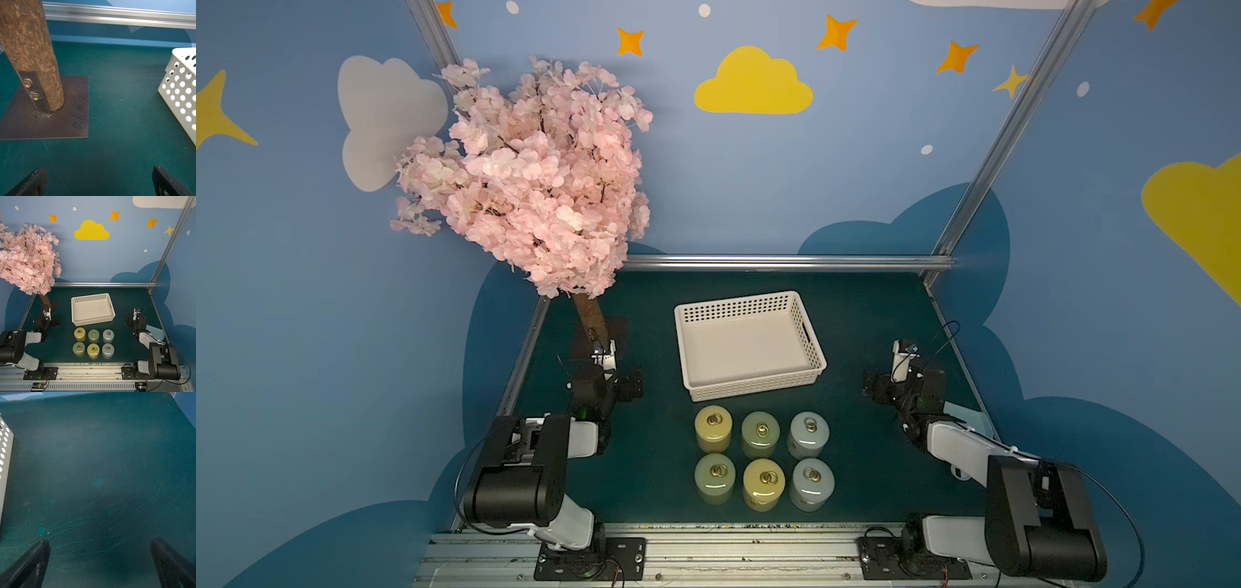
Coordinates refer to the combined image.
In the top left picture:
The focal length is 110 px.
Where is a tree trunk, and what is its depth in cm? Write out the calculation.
Location: (25, 50)
Endpoints: (9, 59), (50, 37)
Size in pixels = √((50 - 9)² + (59 - 37)²) = 47 px
True size ≈ 4.7 cm
Distance = focal length × true size / size in pixels = 110 × 4.7 / 47 = 11.0 cm
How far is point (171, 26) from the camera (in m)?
0.30
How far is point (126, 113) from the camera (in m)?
0.20
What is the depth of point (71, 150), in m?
0.16
